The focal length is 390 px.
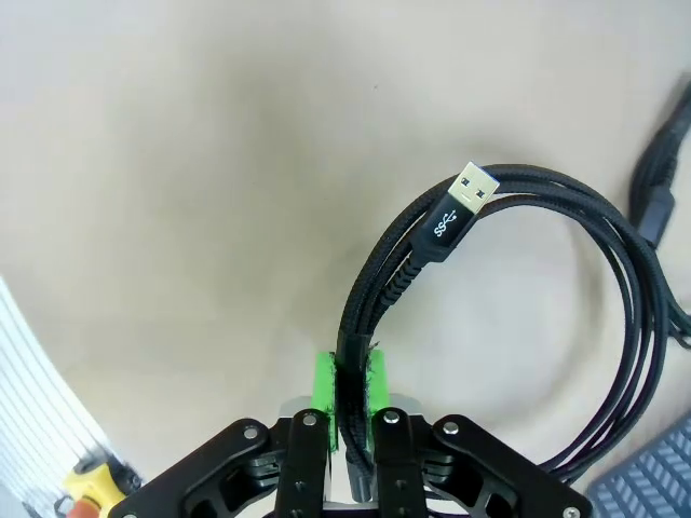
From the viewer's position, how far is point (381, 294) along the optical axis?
0.135m

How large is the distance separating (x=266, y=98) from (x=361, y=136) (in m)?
0.046

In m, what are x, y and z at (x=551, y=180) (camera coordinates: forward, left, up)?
(0.126, -0.075, 0.032)

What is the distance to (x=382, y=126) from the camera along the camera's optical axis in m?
0.166

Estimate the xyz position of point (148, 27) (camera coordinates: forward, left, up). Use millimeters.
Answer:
(149, 98, 119)

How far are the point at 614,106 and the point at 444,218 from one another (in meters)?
0.139

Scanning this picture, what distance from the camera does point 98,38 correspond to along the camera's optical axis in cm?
14.9

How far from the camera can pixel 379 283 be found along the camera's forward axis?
0.432 feet

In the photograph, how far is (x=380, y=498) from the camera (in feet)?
0.242

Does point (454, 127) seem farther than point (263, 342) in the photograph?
No

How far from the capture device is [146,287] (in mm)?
185

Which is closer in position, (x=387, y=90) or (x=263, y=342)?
(x=387, y=90)

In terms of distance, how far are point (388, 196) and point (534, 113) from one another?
8.4cm

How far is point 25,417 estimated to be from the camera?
1.255 ft

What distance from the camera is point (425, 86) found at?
0.161m

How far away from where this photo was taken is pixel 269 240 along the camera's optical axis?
7.06 inches

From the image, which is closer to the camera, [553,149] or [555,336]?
[553,149]

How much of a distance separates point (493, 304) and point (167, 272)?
0.166m

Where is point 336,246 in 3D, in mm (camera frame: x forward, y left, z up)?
(180, 4, 10)

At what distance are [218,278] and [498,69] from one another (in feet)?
0.553

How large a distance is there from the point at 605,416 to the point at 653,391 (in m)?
0.028
